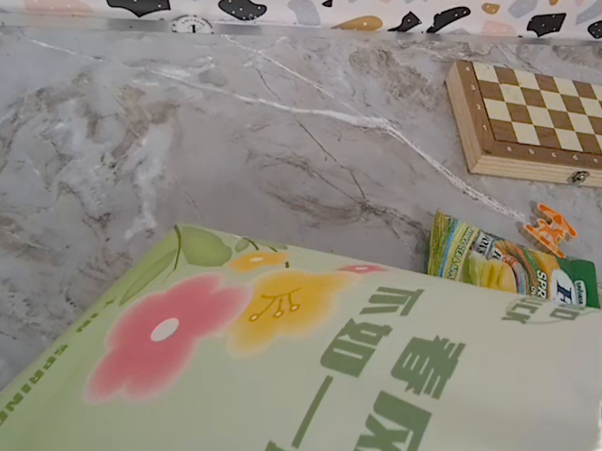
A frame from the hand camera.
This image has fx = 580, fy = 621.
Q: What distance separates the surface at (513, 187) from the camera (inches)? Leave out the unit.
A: 21.9
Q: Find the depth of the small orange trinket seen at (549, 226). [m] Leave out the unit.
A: 0.531
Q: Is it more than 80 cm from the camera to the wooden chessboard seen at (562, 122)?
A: no
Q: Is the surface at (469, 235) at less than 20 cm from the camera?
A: no
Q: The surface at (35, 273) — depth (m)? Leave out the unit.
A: 0.416
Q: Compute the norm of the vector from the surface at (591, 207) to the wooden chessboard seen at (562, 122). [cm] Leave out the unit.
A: 8.7
